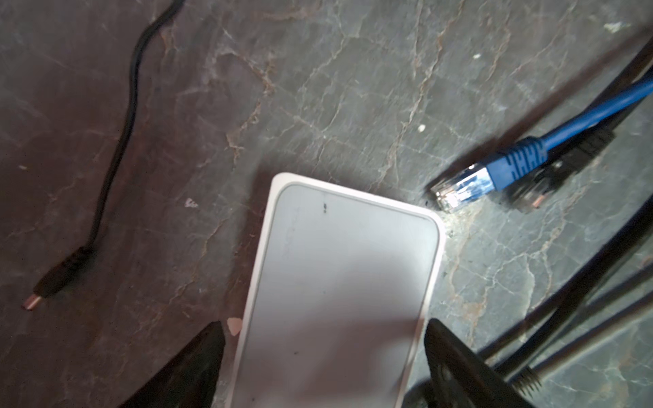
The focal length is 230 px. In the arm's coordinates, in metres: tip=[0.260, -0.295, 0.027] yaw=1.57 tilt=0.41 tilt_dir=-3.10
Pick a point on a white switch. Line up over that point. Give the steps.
White switch: pixel (346, 282)
Spot straight below the gripper: (322, 335)
Gap right in the image ≈ 0.009 m
Gap up in the image ≈ 0.021 m
Image right, in the arm's axes = (cos(yaw), sin(yaw)) = (cos(1.57), sin(1.57)) = (0.001, 1.000)
Image up, in the arm's axes = (-sin(yaw), cos(yaw)) = (-1.000, 0.001)
Move = gap right × image right + gap up × image up = 0.009 × (0.001, 1.000) + 0.021 × (-1.000, 0.001) = (-0.021, 0.009) m
Target = tip + move = (0.260, -0.295) + (-0.021, 0.009) = (0.239, -0.286) m
Distance to move = √((-0.021)² + 0.009²) = 0.023 m
Already lined up (within 0.02 m)? 0.023 ≥ 0.02, so no
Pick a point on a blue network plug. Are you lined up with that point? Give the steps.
Blue network plug: pixel (463, 187)
Spot straight below the gripper: (322, 335)
Gap right in the image ≈ 0.061 m
Gap up in the image ≈ 0.056 m
Image right, in the arm's axes = (cos(yaw), sin(yaw)) = (cos(1.57), sin(1.57)) = (0.001, 1.000)
Image up, in the arm's axes = (-sin(yaw), cos(yaw)) = (-1.000, 0.001)
Move = gap right × image right + gap up × image up = 0.061 × (0.001, 1.000) + 0.056 × (-1.000, 0.001) = (-0.056, 0.061) m
Target = tip + move = (0.260, -0.295) + (-0.056, 0.061) = (0.204, -0.234) m
Distance to move = √((-0.056)² + 0.061²) = 0.083 m
Lined up (within 0.02 m)? 0.083 ≥ 0.02, so no
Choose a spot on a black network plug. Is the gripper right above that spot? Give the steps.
Black network plug: pixel (530, 201)
Spot straight below the gripper: (322, 335)
Gap right in the image ≈ 0.088 m
Gap up in the image ≈ 0.050 m
Image right, in the arm's axes = (cos(yaw), sin(yaw)) = (cos(1.57), sin(1.57)) = (0.001, 1.000)
Image up, in the arm's axes = (-sin(yaw), cos(yaw)) = (-1.000, 0.001)
Move = gap right × image right + gap up × image up = 0.088 × (0.001, 1.000) + 0.050 × (-1.000, 0.001) = (-0.050, 0.088) m
Target = tip + move = (0.260, -0.295) + (-0.050, 0.088) = (0.210, -0.207) m
Distance to move = √((-0.050)² + 0.088²) = 0.101 m
Lined up (within 0.02 m)? 0.101 ≥ 0.02, so no
